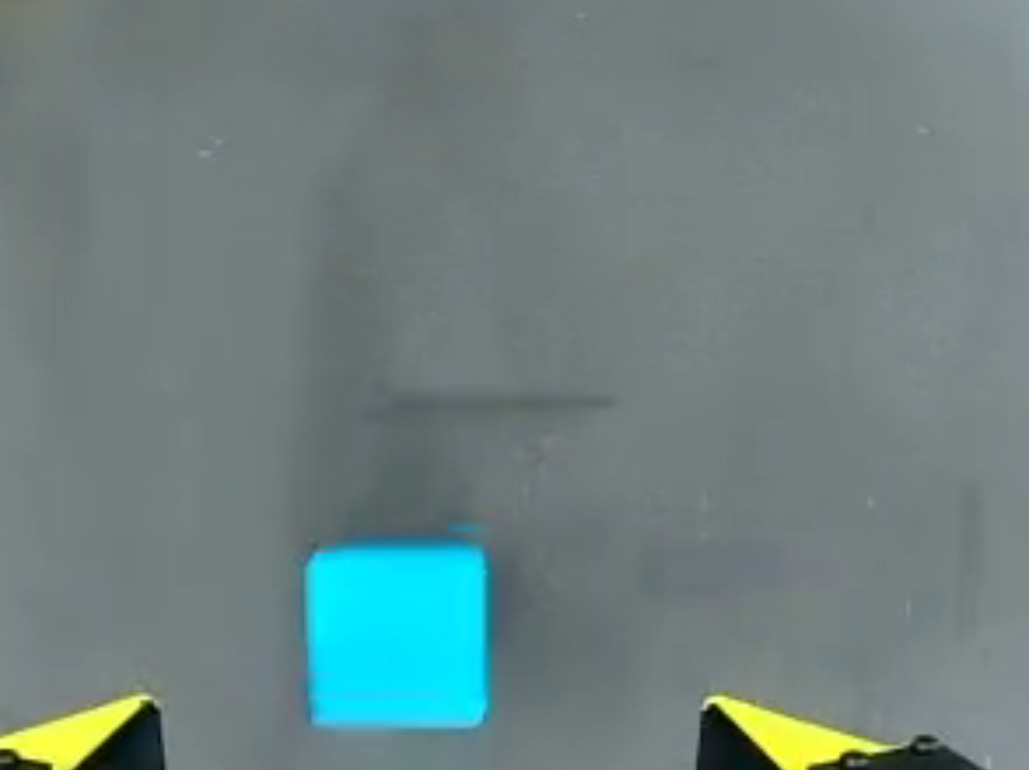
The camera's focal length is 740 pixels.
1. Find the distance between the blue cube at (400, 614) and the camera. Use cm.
12.5 centimetres
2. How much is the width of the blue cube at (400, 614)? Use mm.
30 millimetres
